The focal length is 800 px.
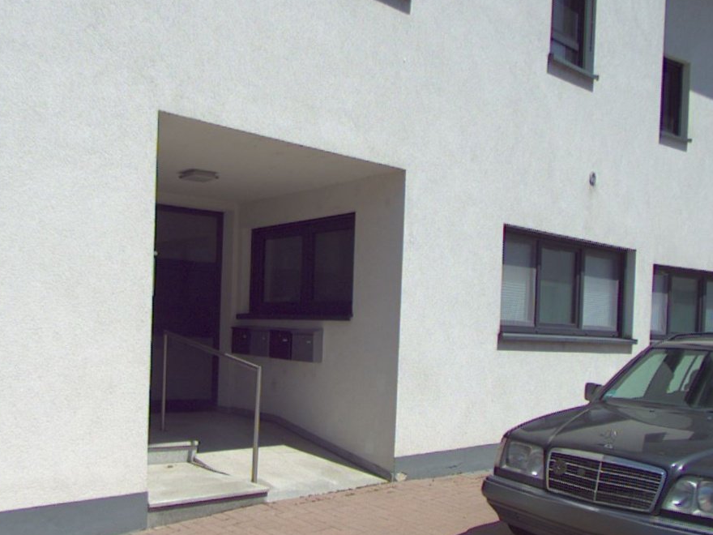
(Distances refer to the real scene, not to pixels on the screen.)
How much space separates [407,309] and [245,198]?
276 cm

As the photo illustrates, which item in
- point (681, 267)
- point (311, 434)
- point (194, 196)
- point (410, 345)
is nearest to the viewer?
point (410, 345)

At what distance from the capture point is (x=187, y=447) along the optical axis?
6754mm

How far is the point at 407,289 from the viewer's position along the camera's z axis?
7.31m

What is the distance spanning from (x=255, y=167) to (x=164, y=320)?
2421 millimetres

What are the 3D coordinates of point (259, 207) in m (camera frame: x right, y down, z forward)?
(-1.10, -0.65, 9.06)

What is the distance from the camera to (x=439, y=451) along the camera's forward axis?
299 inches

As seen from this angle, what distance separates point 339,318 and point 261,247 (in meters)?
1.91

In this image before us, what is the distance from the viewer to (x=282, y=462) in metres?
7.02

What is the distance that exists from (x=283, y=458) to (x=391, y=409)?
3.46 feet

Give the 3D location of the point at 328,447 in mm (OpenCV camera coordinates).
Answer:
(-273, 1685, 7781)

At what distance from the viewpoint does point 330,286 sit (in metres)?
8.40

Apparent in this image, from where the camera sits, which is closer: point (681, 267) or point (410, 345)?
point (410, 345)

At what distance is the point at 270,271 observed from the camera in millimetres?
9445

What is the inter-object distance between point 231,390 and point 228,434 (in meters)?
1.58

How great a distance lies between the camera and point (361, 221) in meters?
7.70

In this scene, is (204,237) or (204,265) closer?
(204,265)

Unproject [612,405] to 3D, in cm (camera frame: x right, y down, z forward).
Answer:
(173, 93, 586)

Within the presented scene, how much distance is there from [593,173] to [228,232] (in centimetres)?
421

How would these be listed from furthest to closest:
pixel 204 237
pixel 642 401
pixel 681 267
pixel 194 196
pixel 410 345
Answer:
pixel 681 267 > pixel 204 237 > pixel 194 196 > pixel 410 345 > pixel 642 401

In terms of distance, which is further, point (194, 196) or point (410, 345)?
point (194, 196)

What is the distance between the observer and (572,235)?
31.7 feet

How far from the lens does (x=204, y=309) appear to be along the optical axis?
9.20 m
